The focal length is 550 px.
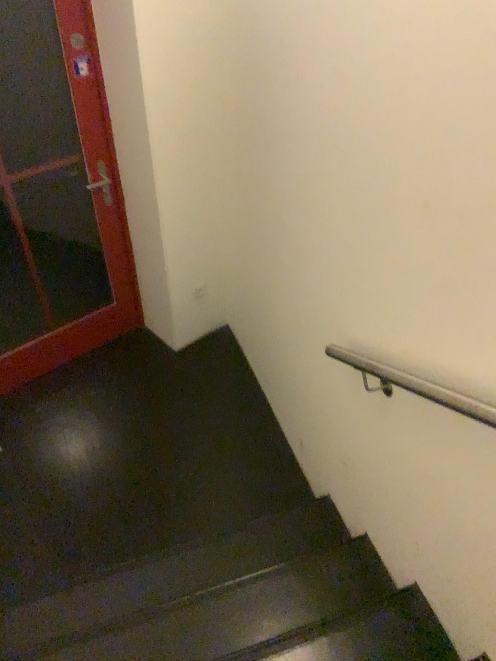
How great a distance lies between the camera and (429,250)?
48.9 inches

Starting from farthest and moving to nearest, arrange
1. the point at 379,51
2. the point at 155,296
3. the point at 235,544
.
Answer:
the point at 155,296, the point at 235,544, the point at 379,51

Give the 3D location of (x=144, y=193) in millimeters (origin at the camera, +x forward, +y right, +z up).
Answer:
(2617, -486, 617)

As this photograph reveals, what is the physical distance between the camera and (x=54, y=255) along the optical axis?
12.4 feet

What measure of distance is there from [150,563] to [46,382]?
127 centimetres

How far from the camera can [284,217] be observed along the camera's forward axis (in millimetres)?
2057

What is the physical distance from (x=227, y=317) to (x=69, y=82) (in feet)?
4.95

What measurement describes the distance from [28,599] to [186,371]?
1371mm

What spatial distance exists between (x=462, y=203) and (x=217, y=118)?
5.63 ft

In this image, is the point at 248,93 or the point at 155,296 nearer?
the point at 248,93

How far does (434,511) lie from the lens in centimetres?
150

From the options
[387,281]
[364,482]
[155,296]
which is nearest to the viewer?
[387,281]

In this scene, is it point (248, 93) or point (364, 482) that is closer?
point (364, 482)

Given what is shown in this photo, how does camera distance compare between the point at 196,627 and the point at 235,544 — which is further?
the point at 235,544

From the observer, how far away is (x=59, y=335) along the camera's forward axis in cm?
303

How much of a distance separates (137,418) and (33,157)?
1.85m

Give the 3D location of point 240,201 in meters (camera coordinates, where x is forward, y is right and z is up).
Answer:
(2.58, -0.03, 0.57)

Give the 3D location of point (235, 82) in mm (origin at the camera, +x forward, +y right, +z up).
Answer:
(2289, -49, 1001)

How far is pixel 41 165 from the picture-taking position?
2584 mm

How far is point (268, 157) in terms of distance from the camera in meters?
2.09

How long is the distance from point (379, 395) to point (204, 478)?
1170mm

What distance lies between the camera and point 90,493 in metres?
2.47

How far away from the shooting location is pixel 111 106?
7.87 ft
